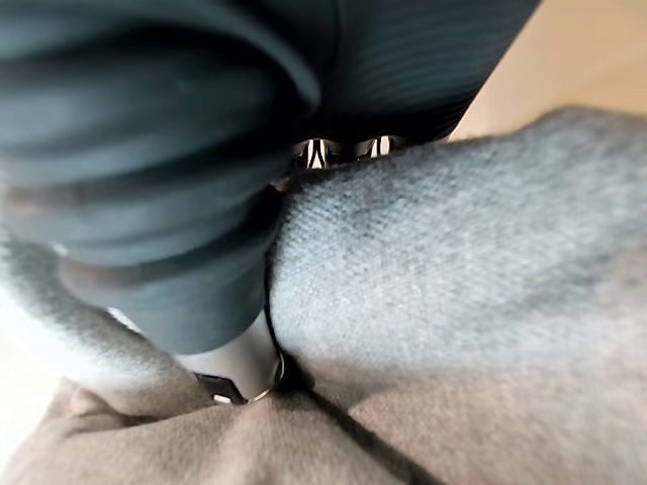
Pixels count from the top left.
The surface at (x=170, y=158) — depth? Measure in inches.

~1.7 inches

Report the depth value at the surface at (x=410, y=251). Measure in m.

~0.065 meters

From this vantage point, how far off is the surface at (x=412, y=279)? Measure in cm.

~6.6 centimeters

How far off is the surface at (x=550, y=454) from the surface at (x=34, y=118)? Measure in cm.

~10.2 centimeters

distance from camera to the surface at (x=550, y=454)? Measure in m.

~0.062 meters

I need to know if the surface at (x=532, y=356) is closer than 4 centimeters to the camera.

no

